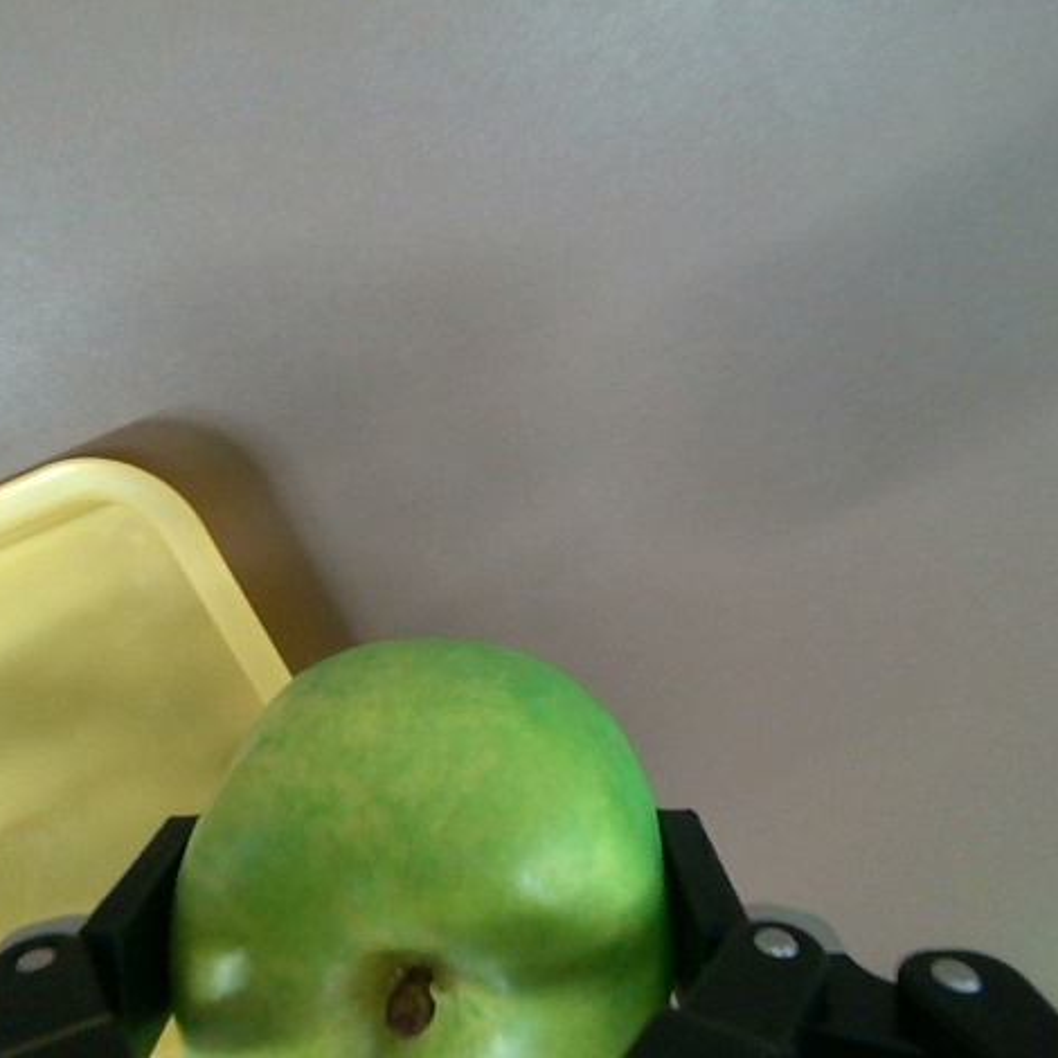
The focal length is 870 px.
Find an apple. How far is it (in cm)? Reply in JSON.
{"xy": [422, 872], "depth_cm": 11.3}
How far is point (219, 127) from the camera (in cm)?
26.5
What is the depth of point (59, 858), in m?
0.366
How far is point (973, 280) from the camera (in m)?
0.287
